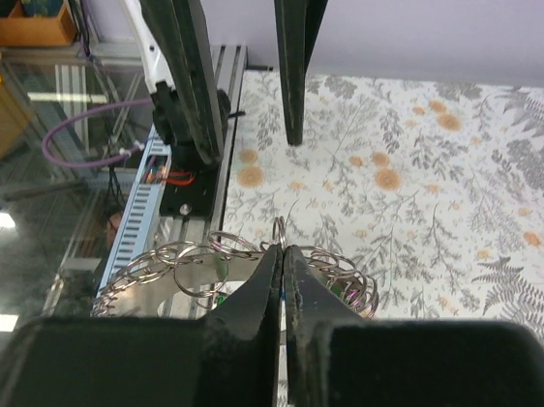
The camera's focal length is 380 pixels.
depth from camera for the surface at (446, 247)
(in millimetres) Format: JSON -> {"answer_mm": 490}
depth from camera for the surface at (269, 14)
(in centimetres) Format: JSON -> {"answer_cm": 69.0}
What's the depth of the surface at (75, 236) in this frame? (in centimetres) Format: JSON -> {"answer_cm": 49.4}
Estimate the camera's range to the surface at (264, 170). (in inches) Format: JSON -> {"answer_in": 22.1}
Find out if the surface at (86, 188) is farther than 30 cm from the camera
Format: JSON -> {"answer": true}
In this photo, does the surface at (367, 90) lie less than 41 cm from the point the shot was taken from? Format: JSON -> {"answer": false}
